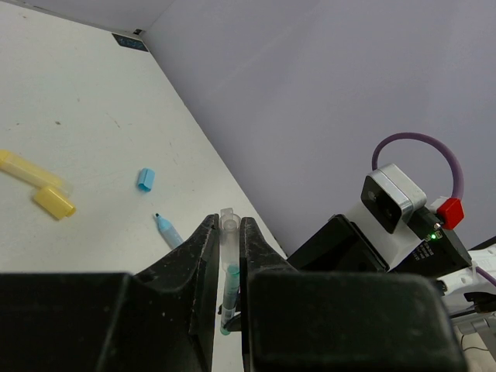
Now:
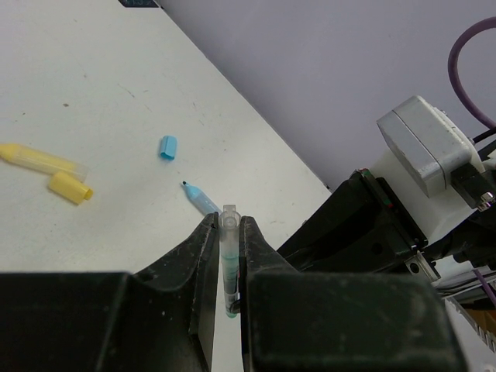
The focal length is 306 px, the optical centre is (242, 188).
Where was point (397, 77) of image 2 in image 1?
[343, 153]
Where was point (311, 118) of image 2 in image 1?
[269, 175]
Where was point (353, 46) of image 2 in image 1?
[312, 121]
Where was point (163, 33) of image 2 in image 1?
[149, 75]
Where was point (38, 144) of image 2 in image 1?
[28, 155]
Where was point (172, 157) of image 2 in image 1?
[149, 189]
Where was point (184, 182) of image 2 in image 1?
[156, 214]
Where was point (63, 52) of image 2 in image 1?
[61, 74]
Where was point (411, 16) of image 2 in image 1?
[357, 109]
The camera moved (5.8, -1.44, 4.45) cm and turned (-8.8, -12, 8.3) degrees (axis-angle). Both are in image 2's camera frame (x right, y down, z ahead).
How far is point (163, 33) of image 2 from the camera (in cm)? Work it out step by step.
In image 1: (149, 75)
Lens distortion: small
Corrected for the turn = (149, 75) rotated by (8.8, 12, -8.3) degrees = (193, 36)
Shift in x = 193 − 163 = 30 px
Pixels from centre = 193 − 242 = -49 px
Depth = (focal length × move right − pixels from centre × move ahead) ÷ shift = (306 × 5.8 − (-49) × 4.45) ÷ 30 = (1774.8 − (-218.05)) ÷ 30 = 1992.85 ÷ 30 = 66.4 cm
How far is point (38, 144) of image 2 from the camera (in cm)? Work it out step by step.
In image 1: (28, 155)
Lens distortion: small
Corrected for the turn = (28, 155) rotated by (8.8, 12, -8.3) degrees = (104, 137)
Shift in x = 104 − 38 = 66 px
Pixels from centre = 104 − 242 = -138 px
Depth = (focal length × move right − pixels from centre × move ahead) ÷ shift = (306 × 5.8 − (-138) × 4.45) ÷ 66 = (1774.8 − (-614.1)) ÷ 66 = 2388.9 ÷ 66 = 36.2 cm
